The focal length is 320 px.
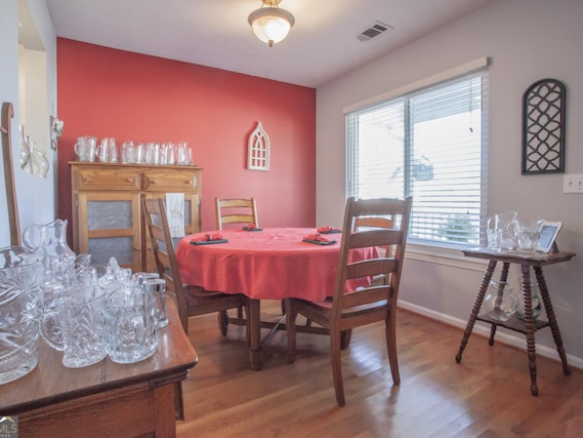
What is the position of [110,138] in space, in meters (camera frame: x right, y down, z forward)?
(-1.68, -0.74, 2.92)

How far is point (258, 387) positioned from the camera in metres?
1.80

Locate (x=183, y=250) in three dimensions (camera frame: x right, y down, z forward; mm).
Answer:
(-675, 198, 1992)

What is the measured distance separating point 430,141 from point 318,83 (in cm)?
185

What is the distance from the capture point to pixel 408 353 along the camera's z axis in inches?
88.4

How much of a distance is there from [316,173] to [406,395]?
3118 millimetres

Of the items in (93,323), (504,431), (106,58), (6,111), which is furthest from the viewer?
(106,58)

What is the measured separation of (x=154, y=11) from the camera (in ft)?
8.38

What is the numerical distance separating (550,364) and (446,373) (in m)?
0.74

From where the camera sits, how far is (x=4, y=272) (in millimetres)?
609

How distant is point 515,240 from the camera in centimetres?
215

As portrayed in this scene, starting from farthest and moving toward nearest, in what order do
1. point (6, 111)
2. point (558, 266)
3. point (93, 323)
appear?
1. point (558, 266)
2. point (6, 111)
3. point (93, 323)

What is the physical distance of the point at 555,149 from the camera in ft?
7.06

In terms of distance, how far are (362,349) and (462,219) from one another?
1.39m

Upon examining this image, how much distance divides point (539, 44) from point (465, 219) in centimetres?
129

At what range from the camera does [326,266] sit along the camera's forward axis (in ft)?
5.79

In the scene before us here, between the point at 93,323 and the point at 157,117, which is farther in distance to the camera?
the point at 157,117

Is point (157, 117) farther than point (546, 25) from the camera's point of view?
Yes

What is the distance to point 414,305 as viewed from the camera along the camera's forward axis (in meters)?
3.10

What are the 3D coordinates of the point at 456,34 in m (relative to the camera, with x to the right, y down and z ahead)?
(1.36, -1.53, 2.72)

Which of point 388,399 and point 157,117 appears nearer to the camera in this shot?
point 388,399

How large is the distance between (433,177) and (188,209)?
2315 mm

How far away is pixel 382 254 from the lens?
3.27m
